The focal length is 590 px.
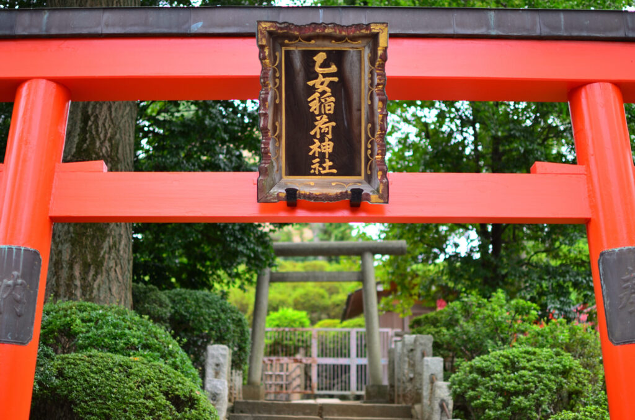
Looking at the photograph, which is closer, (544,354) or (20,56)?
(20,56)

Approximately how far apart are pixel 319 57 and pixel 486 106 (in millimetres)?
6405

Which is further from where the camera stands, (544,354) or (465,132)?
(465,132)

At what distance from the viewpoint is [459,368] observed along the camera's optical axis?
6.86 metres

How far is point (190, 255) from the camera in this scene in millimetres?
10719

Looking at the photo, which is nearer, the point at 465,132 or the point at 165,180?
the point at 165,180

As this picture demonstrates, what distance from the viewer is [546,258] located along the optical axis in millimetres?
12445

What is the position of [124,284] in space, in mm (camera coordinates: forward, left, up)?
(7348, 2397, -923)

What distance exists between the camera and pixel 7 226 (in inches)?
164

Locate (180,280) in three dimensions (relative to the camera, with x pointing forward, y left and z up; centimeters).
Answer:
(1136, 263, -135)

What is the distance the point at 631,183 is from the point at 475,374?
2.86 m

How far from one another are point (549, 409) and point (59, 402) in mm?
4819

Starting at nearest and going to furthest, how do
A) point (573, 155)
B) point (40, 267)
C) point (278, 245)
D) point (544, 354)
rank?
point (40, 267) < point (544, 354) < point (573, 155) < point (278, 245)

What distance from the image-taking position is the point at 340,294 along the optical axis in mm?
24203

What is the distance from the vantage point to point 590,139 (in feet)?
14.8

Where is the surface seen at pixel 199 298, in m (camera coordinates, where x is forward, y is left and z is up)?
(9.59, 1.91, -1.45)

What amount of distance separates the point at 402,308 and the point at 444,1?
25.0 ft

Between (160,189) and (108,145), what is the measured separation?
3390mm

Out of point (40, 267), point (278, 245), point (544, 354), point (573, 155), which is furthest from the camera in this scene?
point (278, 245)

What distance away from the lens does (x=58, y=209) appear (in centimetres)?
444

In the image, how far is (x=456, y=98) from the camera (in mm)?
5055

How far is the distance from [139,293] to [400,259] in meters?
6.55

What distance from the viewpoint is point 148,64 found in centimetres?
463
